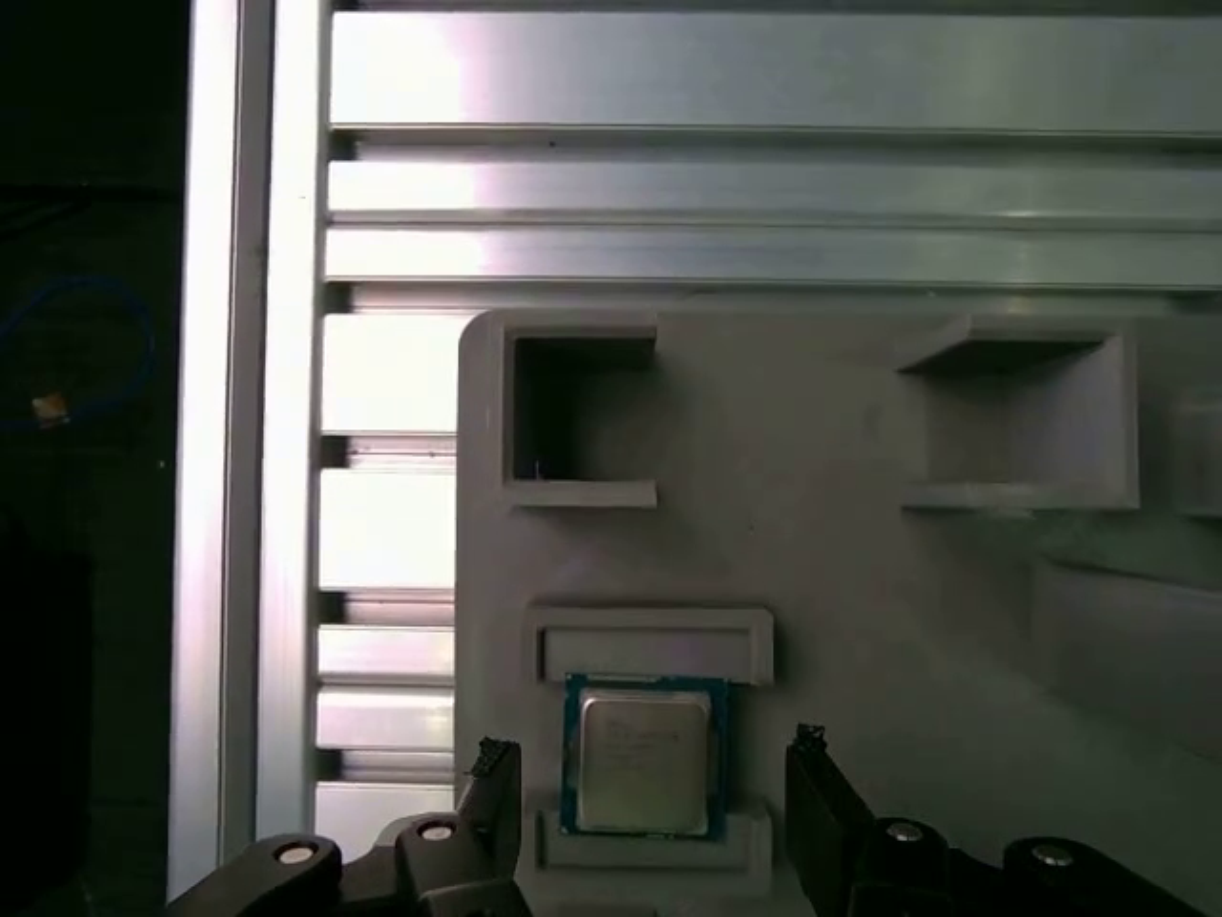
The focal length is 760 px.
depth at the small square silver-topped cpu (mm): 169
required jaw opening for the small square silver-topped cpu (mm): 30
